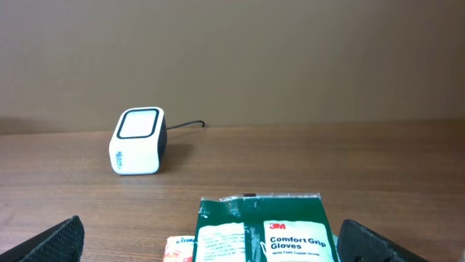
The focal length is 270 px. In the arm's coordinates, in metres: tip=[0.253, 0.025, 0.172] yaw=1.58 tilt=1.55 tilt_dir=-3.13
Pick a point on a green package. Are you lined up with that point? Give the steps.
Green package: pixel (265, 242)
Where the gripper would land if lowered straight down: below the picture
Error right in the picture ≈ 0.039 m
Error up in the picture ≈ 0.110 m
Picture right, in the arm's axes = (cos(yaw), sin(yaw)) = (cos(1.58), sin(1.58)) = (-0.009, 1.000)
Picture up, in the arm's axes = (-sin(yaw), cos(yaw)) = (-1.000, -0.009)
Move = error right * picture right + error up * picture up = 0.039 * (-0.009, 1.000) + 0.110 * (-1.000, -0.009) = (-0.110, 0.038) m
Target = tip + move = (0.253, 0.025) + (-0.110, 0.038) = (0.143, 0.063) m
Length of the move = sqrt((-0.110)^2 + 0.038^2) = 0.116 m
Lined up (within 0.02 m)? 0.116 >= 0.02, so no
